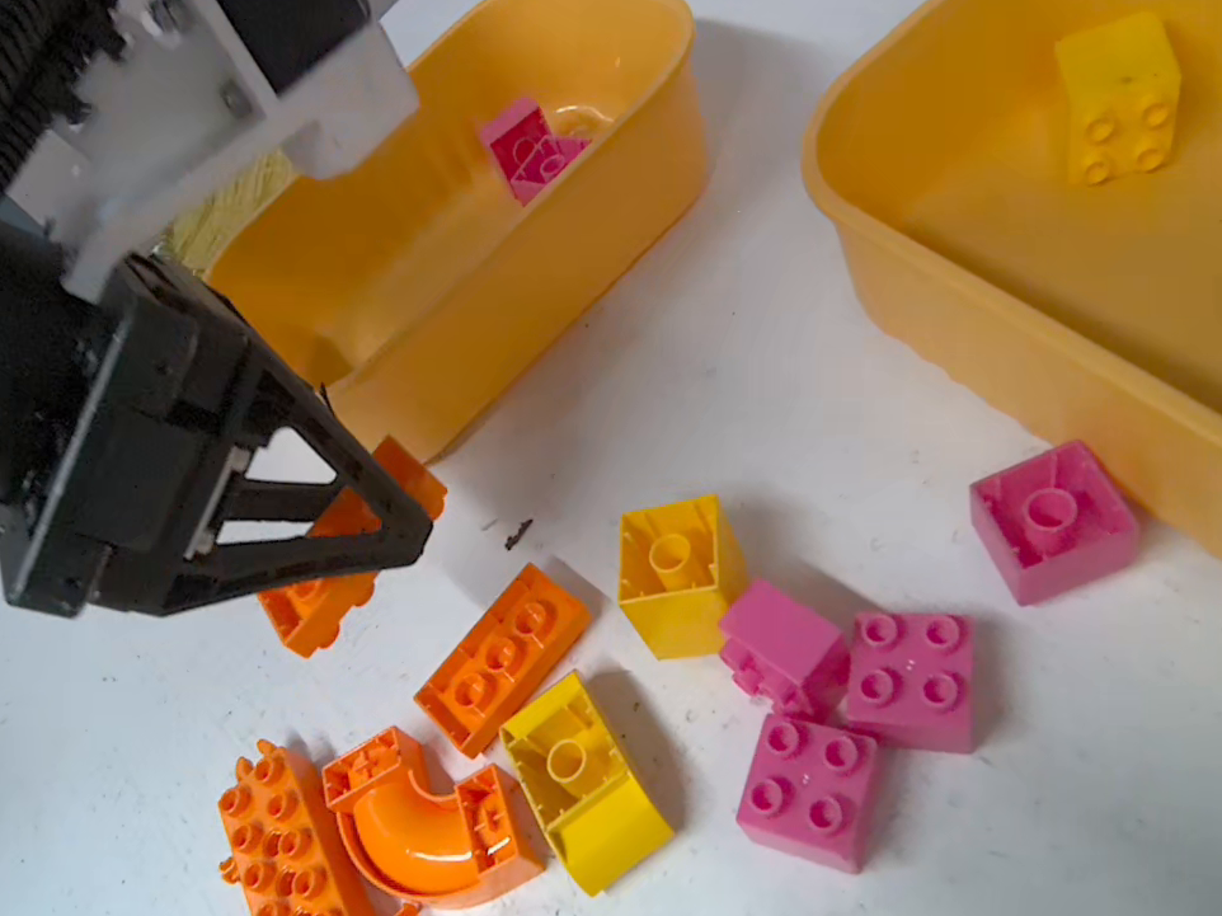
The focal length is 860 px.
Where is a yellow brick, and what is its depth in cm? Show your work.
Position in the image: (1117, 64)
Edge pixels: (1114, 22), (1128, 171)
Apparent span = sqrt((1128 - 1114)**2 + (171 - 22)**2) = 150 px
Actual span ~ 4.9 cm
Depth = focal length * actual span / apparent span = 860 * 4.9 / 150 = 28.1 cm
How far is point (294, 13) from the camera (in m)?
0.176
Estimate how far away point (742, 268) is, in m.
0.366
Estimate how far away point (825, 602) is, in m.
0.279
